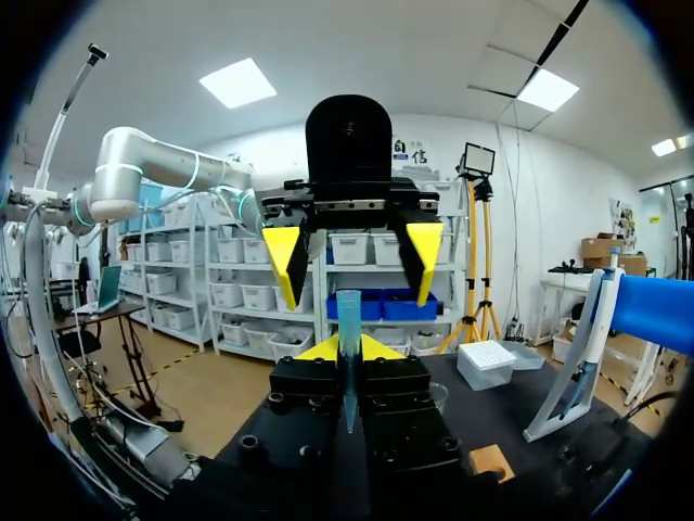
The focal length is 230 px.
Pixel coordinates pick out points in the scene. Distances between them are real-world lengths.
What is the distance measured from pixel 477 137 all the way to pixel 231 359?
3.576 metres

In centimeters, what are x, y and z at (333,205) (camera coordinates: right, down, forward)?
(-1.3, -3.5, 16.5)

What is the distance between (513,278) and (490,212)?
773 millimetres

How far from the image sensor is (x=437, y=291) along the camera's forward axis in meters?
2.142

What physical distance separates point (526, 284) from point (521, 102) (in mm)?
2058

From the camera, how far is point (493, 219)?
2.089 meters

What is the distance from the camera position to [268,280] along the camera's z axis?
91.30 inches

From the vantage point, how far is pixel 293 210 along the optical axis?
156mm

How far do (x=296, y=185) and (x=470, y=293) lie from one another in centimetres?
163.8

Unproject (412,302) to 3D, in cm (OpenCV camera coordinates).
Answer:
(44.6, 35.7, 161.3)

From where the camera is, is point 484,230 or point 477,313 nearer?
point 477,313

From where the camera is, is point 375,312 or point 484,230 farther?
point 484,230

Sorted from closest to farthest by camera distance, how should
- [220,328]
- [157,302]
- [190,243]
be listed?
[190,243], [220,328], [157,302]

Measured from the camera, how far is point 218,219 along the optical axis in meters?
1.969

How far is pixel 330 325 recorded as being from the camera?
6.137ft

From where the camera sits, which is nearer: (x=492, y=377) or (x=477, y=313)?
(x=492, y=377)

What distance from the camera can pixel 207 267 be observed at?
191.5cm

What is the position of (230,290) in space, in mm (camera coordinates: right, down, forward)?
(-1108, 337, 1868)

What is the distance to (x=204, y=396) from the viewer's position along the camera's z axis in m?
1.196

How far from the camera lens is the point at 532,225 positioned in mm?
2037

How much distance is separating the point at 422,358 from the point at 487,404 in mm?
267

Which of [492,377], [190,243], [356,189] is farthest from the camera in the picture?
[190,243]

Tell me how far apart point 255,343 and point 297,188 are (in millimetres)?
2069
